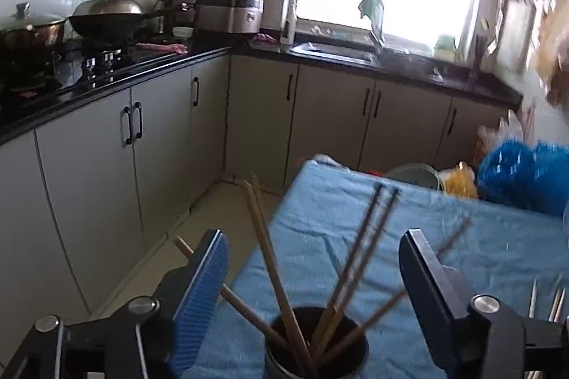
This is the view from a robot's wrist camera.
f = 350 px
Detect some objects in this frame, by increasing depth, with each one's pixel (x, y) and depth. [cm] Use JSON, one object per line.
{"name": "wooden chopstick", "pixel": [246, 311], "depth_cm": 20.4}
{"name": "wooden chopstick", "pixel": [305, 364], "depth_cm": 24.3}

